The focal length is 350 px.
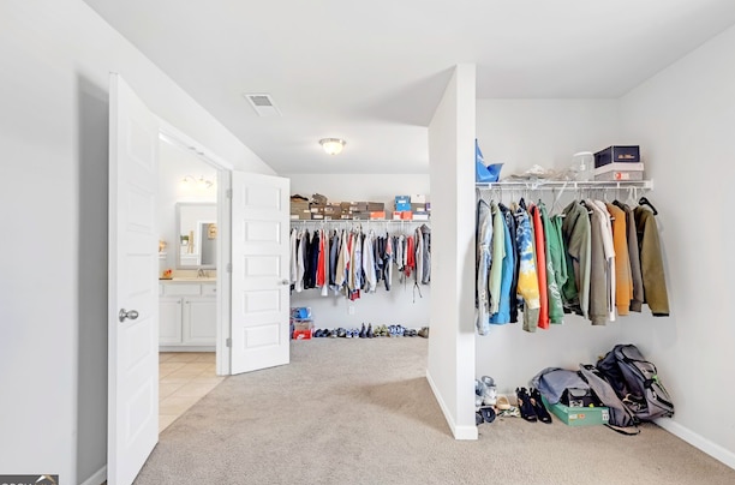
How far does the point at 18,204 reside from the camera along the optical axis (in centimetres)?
142

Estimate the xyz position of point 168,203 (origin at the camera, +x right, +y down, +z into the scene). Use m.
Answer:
(-2.82, -0.55, 4.97)

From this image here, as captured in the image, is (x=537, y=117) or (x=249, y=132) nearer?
(x=537, y=117)

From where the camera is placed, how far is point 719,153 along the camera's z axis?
2.09m

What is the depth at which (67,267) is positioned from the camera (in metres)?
1.64

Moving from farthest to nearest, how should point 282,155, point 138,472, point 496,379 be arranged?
point 282,155 → point 496,379 → point 138,472

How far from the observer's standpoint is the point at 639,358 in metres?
2.56

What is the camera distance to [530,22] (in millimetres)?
1937

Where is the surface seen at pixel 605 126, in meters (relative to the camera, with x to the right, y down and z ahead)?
(1.99, -0.97, 2.91)

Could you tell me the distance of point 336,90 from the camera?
2754mm

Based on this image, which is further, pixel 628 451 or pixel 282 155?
pixel 282 155

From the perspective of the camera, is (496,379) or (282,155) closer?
(496,379)

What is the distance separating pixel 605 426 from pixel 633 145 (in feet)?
6.91

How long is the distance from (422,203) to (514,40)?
10.8 feet

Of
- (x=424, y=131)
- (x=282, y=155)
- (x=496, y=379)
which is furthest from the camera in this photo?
(x=282, y=155)

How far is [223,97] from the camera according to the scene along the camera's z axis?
113 inches

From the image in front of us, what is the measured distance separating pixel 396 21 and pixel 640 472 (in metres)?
2.86

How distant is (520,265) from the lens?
2.29 meters

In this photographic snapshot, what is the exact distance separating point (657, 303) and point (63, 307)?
337cm

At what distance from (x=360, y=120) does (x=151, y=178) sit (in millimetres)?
1938

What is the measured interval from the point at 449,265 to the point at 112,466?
2244 millimetres

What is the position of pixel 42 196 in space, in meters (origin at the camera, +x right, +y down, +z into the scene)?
(-1.40, -0.20, 1.51)

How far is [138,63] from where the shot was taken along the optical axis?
86.6 inches
